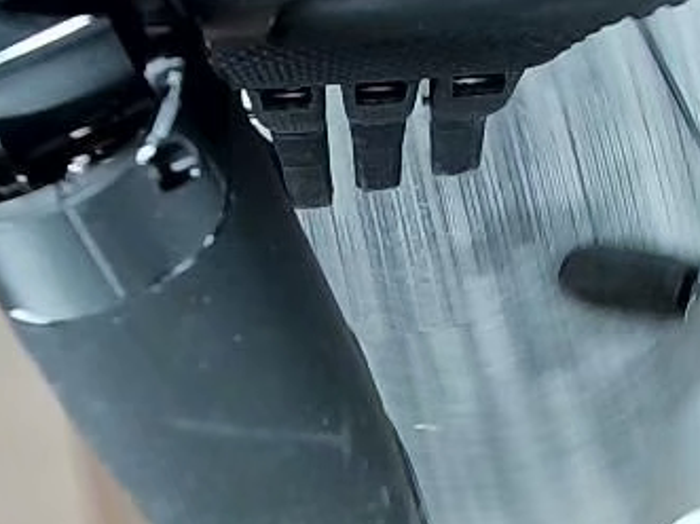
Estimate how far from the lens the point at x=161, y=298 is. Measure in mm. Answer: Measured from the camera, the point at x=161, y=298 is 62 mm away.
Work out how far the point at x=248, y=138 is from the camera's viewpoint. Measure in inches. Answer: The camera sees the point at x=248, y=138 at a depth of 2.6 in.
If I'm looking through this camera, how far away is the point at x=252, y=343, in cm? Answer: In camera coordinates, the point at x=252, y=343 has a depth of 6.8 cm.
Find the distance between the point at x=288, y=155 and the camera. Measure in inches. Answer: The range from the camera to the point at x=288, y=155 is 4.9 in.
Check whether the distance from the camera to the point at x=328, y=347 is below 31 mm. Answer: no
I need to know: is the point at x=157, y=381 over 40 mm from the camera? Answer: yes
